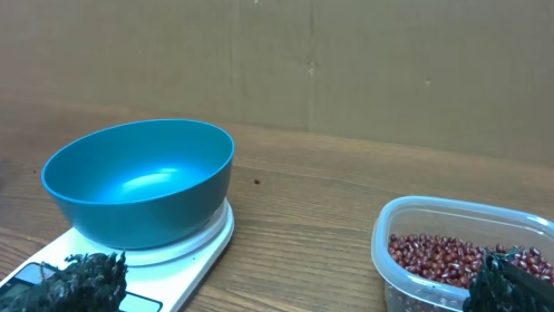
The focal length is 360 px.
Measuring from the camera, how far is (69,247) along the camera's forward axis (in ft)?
1.15

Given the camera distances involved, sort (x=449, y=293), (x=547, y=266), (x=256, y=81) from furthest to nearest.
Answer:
(x=256, y=81) → (x=547, y=266) → (x=449, y=293)

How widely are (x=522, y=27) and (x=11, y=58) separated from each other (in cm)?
98.9

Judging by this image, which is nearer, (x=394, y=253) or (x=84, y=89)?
(x=394, y=253)

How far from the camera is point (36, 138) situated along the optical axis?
628 mm

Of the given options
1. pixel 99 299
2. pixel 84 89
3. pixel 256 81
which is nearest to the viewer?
pixel 99 299

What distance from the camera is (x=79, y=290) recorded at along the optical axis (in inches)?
3.15

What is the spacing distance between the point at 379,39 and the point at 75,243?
0.47 m

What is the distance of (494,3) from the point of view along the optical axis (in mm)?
472

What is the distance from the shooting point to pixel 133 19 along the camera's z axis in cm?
67.9

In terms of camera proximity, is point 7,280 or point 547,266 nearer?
point 547,266

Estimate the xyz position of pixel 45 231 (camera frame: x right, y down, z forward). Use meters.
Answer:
(-0.250, 0.081, 0.411)

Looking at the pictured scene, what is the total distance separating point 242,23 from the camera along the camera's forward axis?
61.1 centimetres

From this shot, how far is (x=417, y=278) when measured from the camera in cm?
24.4

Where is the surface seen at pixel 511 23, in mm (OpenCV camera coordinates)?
(328, -185, 474)

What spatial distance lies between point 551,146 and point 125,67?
76.4cm

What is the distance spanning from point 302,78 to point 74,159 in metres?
0.37

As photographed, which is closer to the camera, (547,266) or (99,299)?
(99,299)

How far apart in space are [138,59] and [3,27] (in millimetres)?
336

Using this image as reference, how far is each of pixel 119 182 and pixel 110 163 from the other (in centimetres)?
2.2

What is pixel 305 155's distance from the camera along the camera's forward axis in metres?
0.57

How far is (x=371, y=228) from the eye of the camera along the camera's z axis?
40.2 cm

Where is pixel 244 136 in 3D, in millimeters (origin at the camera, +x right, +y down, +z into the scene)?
(-55, -34, 634)
